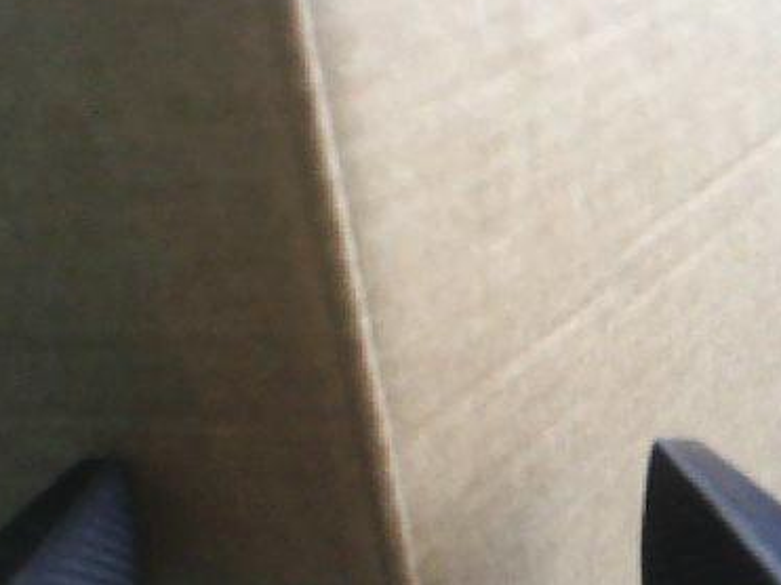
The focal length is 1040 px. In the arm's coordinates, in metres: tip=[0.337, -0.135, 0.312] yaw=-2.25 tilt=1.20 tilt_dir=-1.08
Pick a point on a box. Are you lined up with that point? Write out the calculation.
Box: at (554, 177)
Spot straight below the gripper: (390, 524)
Gap right in the image ≈ 0.003 m
Gap up in the image ≈ 0.037 m
Image right, in the arm's axes = (cos(yaw), sin(yaw)) = (cos(-2.25), sin(-2.25)) = (-0.628, -0.778)
Image up, in the arm's axes = (-sin(yaw), cos(yaw)) = (0.778, -0.628)
Move = gap right * image right + gap up * image up = 0.003 * (-0.628, -0.778) + 0.037 * (0.778, -0.628) = (0.027, -0.026) m
New position = tip + move = (0.337, -0.135) + (0.027, -0.026) = (0.364, -0.161) m
Distance to move = sqrt(0.027^2 + (-0.026)^2) = 0.037 m
Lined up (within 0.02 m)? 0.037 >= 0.02, so no
